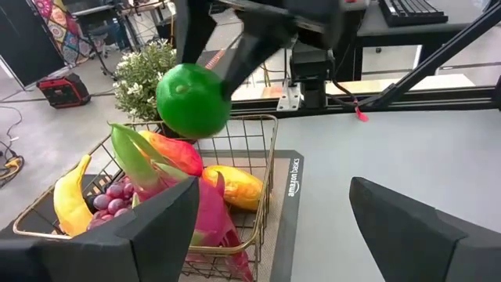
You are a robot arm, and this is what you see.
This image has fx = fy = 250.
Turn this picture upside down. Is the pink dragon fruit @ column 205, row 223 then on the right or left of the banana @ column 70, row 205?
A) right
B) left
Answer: B)
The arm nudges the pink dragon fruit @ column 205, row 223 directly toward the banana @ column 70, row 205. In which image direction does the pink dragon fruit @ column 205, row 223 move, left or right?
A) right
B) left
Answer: B)
